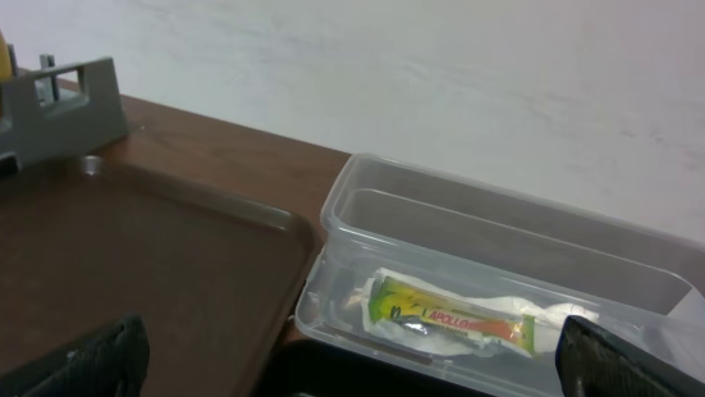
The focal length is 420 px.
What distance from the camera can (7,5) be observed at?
24.68 inches

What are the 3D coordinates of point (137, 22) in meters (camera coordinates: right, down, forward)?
(-0.316, -0.258, 0.601)

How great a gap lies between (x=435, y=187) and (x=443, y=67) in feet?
0.818

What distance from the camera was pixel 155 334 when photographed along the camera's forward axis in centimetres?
28.5

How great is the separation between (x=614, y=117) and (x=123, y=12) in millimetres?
697

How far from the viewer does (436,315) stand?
0.316m

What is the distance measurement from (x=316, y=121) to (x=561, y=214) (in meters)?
0.370

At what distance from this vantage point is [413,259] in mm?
273

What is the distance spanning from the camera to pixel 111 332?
0.087 meters

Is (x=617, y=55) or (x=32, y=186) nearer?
(x=32, y=186)

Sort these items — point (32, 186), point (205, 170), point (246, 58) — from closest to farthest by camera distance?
1. point (32, 186)
2. point (205, 170)
3. point (246, 58)

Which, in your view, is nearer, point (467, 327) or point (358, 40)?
point (467, 327)

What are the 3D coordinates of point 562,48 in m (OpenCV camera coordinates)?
(0.259, -0.186, 0.514)

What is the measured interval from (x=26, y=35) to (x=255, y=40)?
0.386 metres

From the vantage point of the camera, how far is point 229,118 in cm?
64.0

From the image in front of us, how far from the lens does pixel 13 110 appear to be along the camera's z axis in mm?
378

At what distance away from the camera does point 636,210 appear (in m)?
0.585
